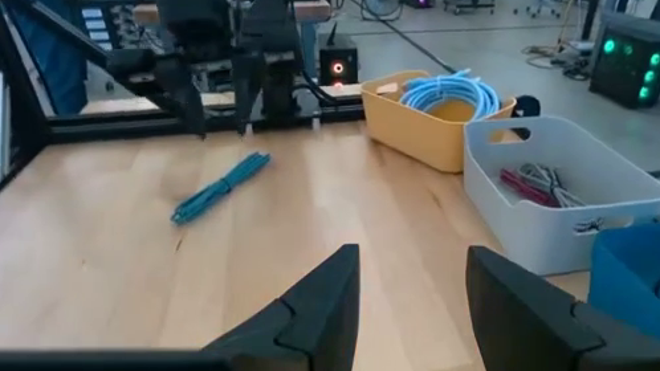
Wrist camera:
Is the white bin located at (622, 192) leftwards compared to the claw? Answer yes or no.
No.
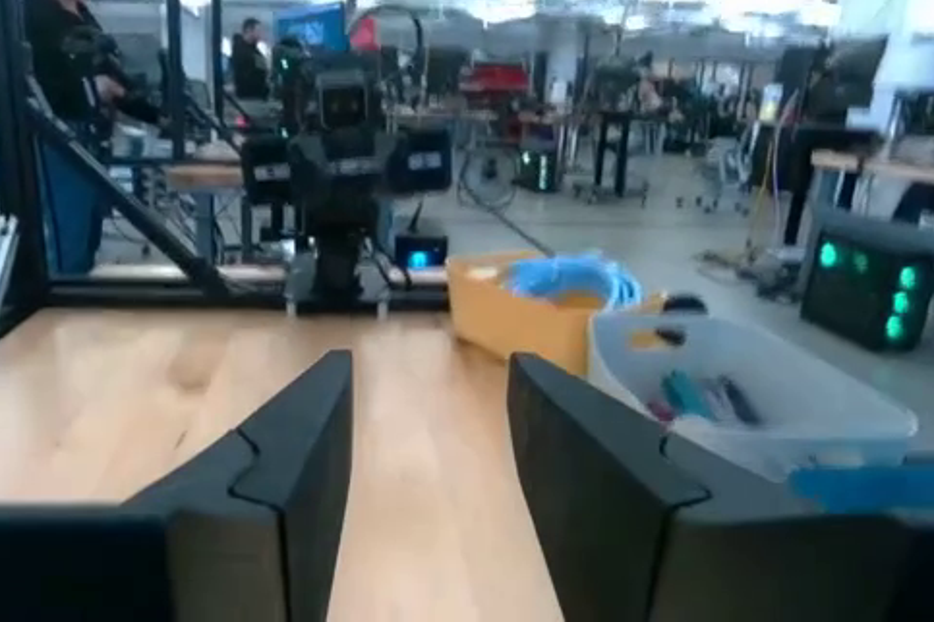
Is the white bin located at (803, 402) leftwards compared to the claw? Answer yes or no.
No.
